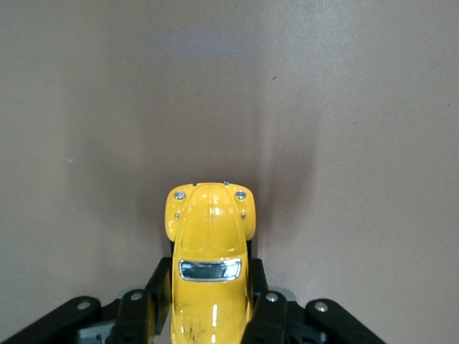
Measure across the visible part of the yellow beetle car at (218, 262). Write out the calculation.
True size ≈ 3.6 cm
Opposite edges: (172, 262), (247, 262)
Size in pixels = 247 - 172 = 75 px
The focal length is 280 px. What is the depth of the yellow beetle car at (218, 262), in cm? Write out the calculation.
Distance = focal length · true size / size in pixels = 280 · 3.6 / 75 = 13.4 cm
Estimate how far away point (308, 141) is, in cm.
14.9
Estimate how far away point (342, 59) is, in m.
0.142
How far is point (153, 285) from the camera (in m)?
0.128
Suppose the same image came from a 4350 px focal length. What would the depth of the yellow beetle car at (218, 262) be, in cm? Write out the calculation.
Distance = focal length · true size / size in pixels = 4350 · 3.6 / 75 = 208.8 cm
